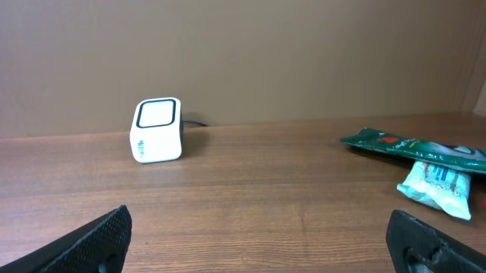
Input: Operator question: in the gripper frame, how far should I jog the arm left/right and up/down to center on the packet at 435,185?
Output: Go 0.24 meters to the right and 0.15 meters down.
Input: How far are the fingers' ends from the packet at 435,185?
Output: About 0.36 meters from the packet at 435,185.
